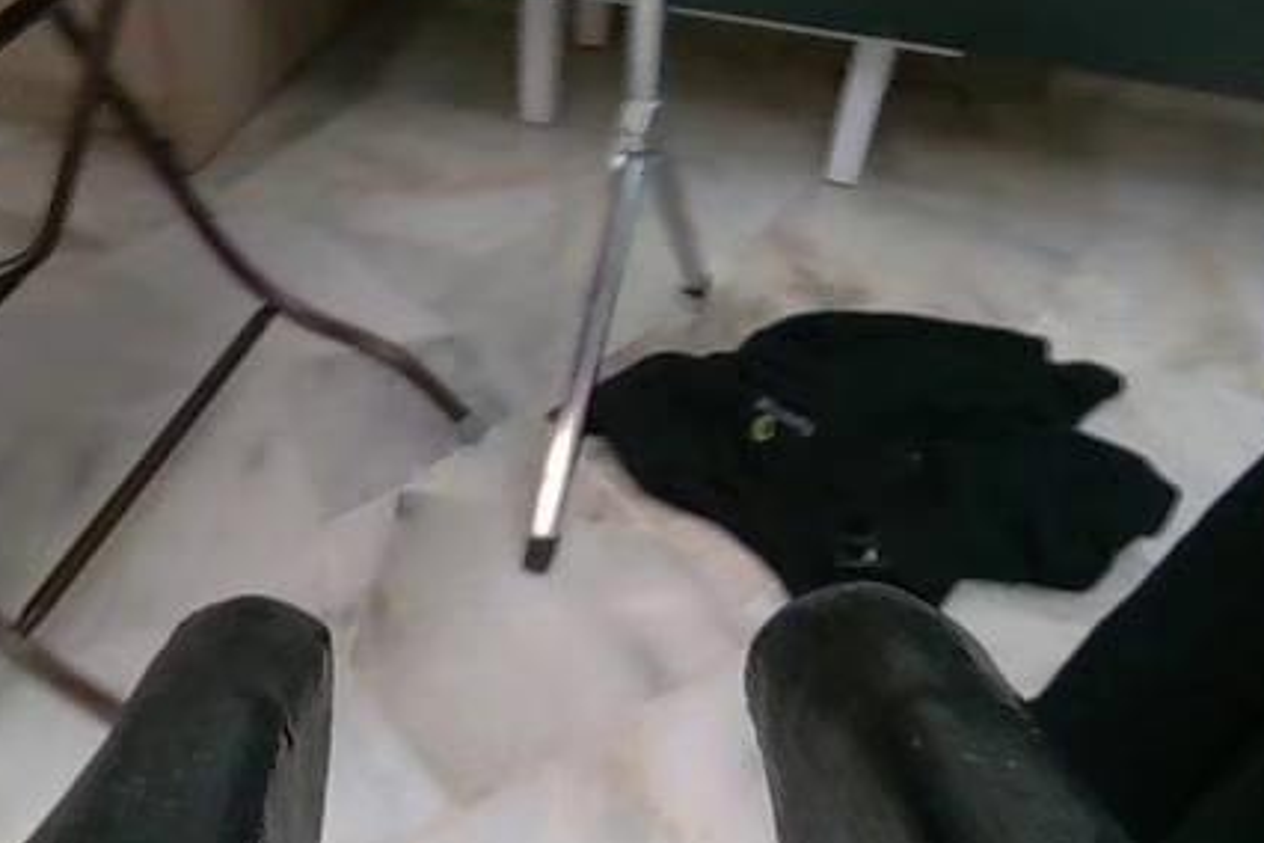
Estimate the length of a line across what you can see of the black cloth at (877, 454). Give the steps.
Physical span ≈ 47.8 cm
Edge pixels: (605, 437), (1156, 473)
Apparent span = √((1156 - 605)² + (473 - 437)²) = 552 px
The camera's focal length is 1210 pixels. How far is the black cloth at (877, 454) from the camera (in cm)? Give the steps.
Depth = focal length · physical span / apparent span = 1210 · 47.8 / 552 = 104.8 cm
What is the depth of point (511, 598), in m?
0.99
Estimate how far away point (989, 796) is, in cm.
6.8
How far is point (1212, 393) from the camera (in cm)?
114.7
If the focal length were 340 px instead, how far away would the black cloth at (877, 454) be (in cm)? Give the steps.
Depth = focal length · physical span / apparent span = 340 · 47.8 / 552 = 29.4 cm
